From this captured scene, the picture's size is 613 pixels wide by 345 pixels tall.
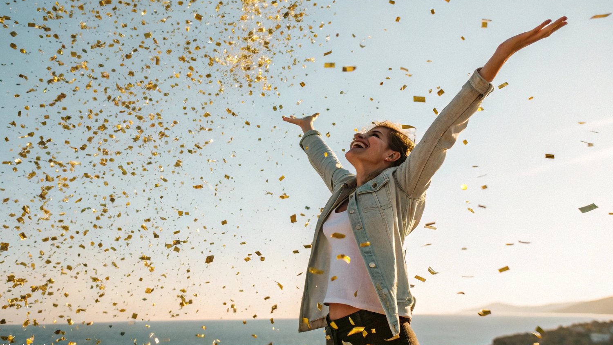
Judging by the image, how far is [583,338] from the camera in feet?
180

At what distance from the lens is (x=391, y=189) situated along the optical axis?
3.40 metres

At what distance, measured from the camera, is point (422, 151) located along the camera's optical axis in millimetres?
3043

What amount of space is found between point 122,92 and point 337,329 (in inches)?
185

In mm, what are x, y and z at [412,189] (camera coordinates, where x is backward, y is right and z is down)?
(-3315, 858, 137)

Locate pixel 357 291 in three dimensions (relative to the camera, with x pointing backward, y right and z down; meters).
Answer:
(-3.10, 0.39, 0.90)

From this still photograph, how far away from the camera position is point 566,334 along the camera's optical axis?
60.3m

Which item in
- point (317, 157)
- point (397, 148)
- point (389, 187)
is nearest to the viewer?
point (389, 187)

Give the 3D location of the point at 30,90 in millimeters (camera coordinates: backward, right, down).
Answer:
(-5619, -3807, -1131)

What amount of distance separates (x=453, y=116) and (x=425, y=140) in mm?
264

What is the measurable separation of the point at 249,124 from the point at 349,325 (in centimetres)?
358

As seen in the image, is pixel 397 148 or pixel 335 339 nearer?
pixel 335 339

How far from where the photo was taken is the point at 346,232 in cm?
345

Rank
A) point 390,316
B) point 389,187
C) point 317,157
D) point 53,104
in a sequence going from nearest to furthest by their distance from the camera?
point 390,316 < point 389,187 < point 317,157 < point 53,104

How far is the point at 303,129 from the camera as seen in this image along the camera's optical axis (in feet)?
17.1

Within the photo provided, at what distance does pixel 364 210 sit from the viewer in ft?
11.1

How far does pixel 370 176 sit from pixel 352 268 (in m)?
0.97

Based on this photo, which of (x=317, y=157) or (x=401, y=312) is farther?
(x=317, y=157)

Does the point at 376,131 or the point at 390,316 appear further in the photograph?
the point at 376,131

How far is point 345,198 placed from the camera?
391cm

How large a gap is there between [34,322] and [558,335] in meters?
76.1

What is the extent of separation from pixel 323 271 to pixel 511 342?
87501 mm

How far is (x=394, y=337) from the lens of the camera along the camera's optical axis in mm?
2799
